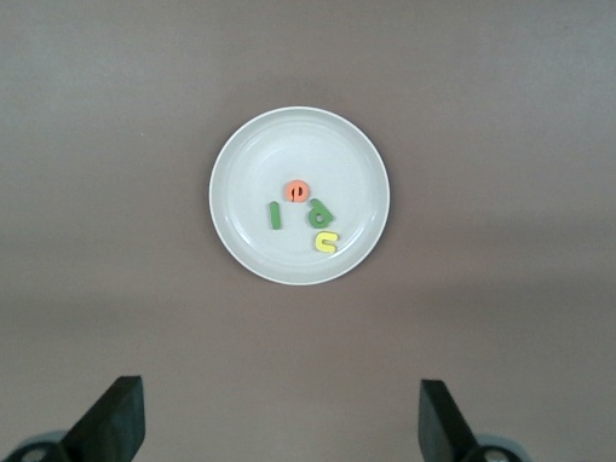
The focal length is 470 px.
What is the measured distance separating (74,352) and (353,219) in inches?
15.08

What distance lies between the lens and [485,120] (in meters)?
0.516

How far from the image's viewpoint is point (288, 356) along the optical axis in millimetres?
580

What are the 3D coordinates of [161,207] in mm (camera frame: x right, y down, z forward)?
(-170, -27, 545)

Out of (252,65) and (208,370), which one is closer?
(252,65)

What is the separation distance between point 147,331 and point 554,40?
1.896ft

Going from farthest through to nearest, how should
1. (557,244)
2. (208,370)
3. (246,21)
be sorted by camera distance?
(208,370) > (557,244) > (246,21)

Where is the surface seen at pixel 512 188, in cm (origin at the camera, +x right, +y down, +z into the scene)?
(23.5, -4.9, 53.1)

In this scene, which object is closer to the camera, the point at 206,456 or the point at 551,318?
the point at 551,318

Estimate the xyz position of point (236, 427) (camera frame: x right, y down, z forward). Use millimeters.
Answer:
(-91, 251, 603)

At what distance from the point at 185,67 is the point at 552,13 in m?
0.403

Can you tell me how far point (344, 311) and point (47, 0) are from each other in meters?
0.480

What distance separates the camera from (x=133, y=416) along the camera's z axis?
0.146 metres

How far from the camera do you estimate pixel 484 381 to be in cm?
58.0

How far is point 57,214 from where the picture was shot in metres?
0.549

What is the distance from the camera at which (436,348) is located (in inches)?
22.57

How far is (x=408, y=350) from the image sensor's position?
0.575 m

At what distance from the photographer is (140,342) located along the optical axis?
0.582 meters

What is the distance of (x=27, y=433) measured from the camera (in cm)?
61.2

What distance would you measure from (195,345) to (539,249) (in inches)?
16.86

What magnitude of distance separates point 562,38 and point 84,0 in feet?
1.707

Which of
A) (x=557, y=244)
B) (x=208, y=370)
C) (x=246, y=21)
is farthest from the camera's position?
(x=208, y=370)

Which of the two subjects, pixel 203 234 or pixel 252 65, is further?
pixel 203 234
